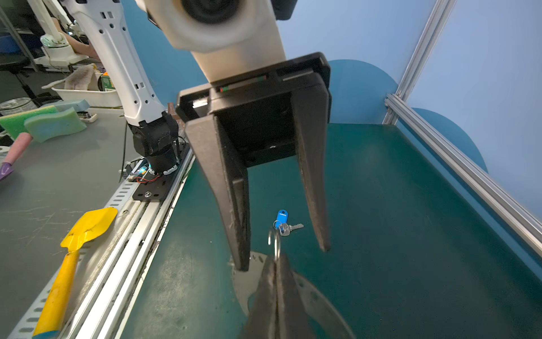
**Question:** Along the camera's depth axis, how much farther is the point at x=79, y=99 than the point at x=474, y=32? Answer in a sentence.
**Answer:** It's 23.2 cm deeper.

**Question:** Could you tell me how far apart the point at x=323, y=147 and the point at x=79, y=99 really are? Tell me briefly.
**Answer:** About 99.7 cm, straight-line.

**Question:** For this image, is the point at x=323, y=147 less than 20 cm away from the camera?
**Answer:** yes

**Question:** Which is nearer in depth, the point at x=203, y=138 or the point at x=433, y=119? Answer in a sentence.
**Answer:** I'd say the point at x=203, y=138.

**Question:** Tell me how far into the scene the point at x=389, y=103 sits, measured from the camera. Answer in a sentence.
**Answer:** That's 72.3 cm.

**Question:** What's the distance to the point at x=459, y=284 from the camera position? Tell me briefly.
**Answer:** Roughly 34.5 cm.

